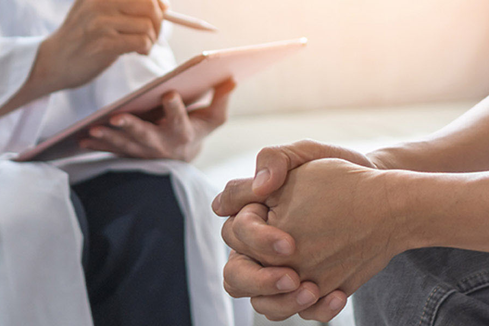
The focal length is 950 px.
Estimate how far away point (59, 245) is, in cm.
68.5
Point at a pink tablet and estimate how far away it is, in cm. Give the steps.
Location: (176, 81)
Opposite edges: (16, 159), (303, 38)
Size in pixels = √((303 - 16)² + (159 - 38)²) = 311 px
Real size ≈ 23.5 cm
Distance = focal length · real size / size in pixels = 950 · 23.5 / 311 = 71.8 cm
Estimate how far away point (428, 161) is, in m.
0.57
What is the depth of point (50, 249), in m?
0.68
